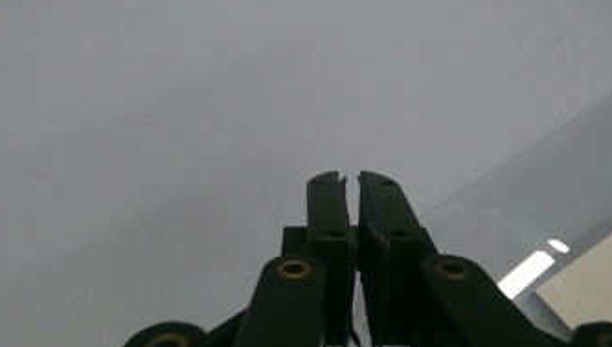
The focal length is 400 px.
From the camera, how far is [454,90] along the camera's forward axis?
20.8cm

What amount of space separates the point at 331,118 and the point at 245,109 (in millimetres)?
42

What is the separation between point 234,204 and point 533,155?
5.64 inches

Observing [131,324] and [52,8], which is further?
[52,8]

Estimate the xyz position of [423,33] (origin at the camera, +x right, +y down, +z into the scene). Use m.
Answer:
(0.067, -0.079, 0.228)

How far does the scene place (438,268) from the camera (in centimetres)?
7.1

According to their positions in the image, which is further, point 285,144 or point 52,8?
point 52,8

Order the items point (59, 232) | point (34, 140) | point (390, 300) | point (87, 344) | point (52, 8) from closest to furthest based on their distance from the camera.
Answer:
point (390, 300) → point (87, 344) → point (59, 232) → point (34, 140) → point (52, 8)

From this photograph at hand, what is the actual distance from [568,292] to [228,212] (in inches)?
5.63

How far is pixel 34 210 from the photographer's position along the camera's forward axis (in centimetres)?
16.5

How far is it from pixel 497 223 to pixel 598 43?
0.473 feet

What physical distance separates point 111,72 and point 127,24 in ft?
0.11

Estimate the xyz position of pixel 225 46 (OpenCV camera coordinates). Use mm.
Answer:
(-43, -68, 216)

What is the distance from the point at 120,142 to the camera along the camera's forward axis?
0.600 feet

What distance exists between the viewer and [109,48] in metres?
0.21

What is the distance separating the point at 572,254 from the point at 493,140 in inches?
2.42

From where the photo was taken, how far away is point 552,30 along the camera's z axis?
23.5 cm

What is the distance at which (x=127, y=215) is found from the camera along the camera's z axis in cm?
16.6

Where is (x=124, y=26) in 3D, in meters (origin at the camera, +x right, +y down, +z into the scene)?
(-0.099, -0.080, 0.219)

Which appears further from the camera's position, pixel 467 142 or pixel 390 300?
pixel 467 142

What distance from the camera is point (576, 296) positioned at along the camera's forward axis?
0.516 feet

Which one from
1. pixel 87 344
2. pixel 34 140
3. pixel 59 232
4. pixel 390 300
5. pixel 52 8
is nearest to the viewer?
pixel 390 300

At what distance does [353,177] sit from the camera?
0.18 m
